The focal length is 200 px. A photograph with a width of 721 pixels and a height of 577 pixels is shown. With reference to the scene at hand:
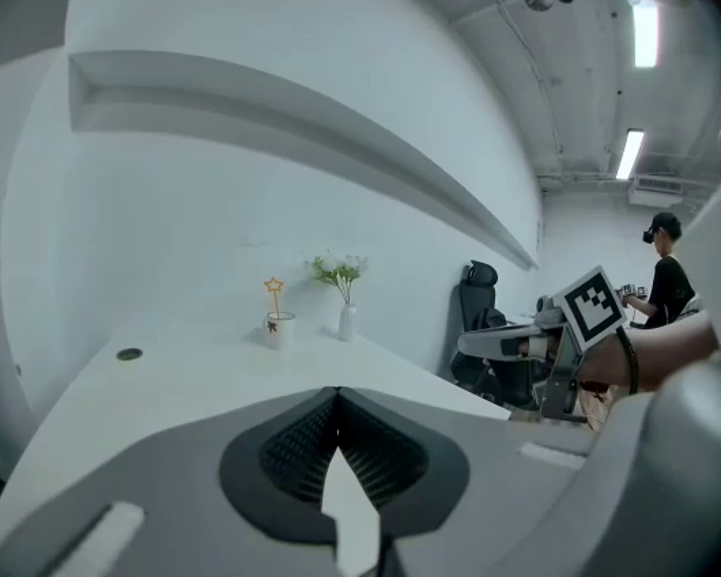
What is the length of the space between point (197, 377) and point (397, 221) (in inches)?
35.84

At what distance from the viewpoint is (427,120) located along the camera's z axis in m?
0.72

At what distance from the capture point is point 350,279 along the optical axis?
0.63 metres

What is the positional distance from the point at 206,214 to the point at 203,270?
15.3 centimetres

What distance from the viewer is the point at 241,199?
0.49 metres

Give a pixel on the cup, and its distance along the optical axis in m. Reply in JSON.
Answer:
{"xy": [278, 330], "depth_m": 0.506}

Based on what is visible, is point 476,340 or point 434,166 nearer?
point 476,340

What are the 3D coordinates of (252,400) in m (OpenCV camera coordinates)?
(-0.189, 0.205, 0.310)

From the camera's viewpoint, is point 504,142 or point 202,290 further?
point 504,142

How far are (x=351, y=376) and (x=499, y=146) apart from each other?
6.897 ft

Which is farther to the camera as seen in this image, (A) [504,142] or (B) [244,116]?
(A) [504,142]

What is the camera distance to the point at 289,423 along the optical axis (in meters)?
0.07

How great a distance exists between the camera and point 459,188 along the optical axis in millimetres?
991

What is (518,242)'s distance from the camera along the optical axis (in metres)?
1.98

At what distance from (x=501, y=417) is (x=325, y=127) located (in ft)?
3.10

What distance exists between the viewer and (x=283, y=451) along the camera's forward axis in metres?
0.06

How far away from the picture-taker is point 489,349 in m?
0.22

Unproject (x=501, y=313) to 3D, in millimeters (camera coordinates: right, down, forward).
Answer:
(1000, 177, 1330)
